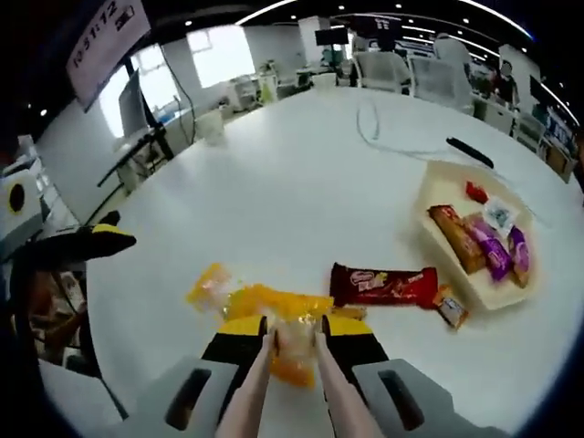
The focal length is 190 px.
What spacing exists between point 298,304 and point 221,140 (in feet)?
1.541

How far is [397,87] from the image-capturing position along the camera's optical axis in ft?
4.158

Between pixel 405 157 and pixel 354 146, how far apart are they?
3.54 inches

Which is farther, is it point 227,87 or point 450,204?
point 227,87

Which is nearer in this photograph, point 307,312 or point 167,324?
point 307,312

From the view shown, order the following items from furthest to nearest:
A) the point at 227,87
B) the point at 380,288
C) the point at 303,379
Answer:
the point at 227,87, the point at 380,288, the point at 303,379

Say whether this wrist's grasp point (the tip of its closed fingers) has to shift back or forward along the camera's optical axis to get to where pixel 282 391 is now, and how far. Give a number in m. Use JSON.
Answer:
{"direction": "back", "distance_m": 0.026}

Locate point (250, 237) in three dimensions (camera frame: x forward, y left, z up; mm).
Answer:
(204, 48, -12)

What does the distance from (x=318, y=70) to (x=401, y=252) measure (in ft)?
12.372

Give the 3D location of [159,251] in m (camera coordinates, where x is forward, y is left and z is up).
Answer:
(0.217, 0.188, -0.035)

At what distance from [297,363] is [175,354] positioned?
0.385 feet

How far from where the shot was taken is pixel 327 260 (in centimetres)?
17.0

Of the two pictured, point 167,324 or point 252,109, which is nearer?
point 167,324

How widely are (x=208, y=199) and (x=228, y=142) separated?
0.222 m

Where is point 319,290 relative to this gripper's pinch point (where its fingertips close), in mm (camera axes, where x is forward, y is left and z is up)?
(25, -9, 2)

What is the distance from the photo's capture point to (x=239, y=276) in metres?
0.175

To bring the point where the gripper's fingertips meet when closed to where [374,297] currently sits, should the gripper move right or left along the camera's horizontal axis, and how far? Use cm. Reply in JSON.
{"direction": "right", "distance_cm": 4.8}

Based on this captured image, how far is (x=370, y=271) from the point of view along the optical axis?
0.142 meters

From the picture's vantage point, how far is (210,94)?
337.9 centimetres

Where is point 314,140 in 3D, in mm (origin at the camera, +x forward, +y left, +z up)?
(340, -36, 164)

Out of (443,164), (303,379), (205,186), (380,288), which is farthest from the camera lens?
(205,186)

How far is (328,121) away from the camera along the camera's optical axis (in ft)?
1.312

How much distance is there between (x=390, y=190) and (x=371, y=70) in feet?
6.358

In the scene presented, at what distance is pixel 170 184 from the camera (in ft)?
1.129

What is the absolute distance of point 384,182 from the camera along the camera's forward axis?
227 millimetres

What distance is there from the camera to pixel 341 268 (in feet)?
0.492

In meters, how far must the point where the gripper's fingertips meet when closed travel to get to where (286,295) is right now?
0.019
